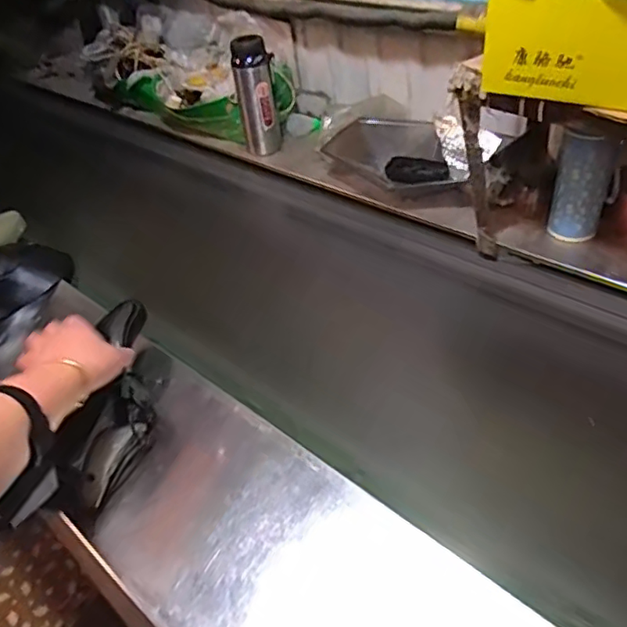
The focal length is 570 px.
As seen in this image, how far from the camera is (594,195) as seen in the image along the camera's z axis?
32.58 inches

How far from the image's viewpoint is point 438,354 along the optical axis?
895 millimetres

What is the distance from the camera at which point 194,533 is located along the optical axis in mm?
592

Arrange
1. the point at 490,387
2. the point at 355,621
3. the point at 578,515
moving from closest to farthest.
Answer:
the point at 355,621
the point at 578,515
the point at 490,387

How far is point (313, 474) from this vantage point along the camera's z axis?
0.606 metres

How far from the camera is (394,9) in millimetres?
1046

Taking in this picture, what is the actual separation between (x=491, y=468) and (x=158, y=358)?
0.513 m

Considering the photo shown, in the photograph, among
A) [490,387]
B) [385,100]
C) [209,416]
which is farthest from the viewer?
[385,100]

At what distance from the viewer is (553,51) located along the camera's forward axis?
2.034 ft

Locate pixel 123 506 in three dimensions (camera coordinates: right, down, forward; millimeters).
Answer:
(-213, 217, 637)

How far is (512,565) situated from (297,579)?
39.4 centimetres

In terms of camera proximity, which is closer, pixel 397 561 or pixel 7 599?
pixel 397 561

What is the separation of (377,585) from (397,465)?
13.23 inches

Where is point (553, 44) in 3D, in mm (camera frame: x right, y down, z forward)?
(260, -290, 614)

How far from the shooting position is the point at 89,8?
1.774m

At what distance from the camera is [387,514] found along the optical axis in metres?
0.577

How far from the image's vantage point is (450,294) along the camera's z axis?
2.935 ft

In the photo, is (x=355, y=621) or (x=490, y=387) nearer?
(x=355, y=621)

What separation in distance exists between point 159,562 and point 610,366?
2.133ft

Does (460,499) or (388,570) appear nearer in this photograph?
(388,570)

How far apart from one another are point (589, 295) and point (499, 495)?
324 mm

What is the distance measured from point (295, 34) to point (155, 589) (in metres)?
1.146

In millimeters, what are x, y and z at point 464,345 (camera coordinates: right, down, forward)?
(236, 51, 887)
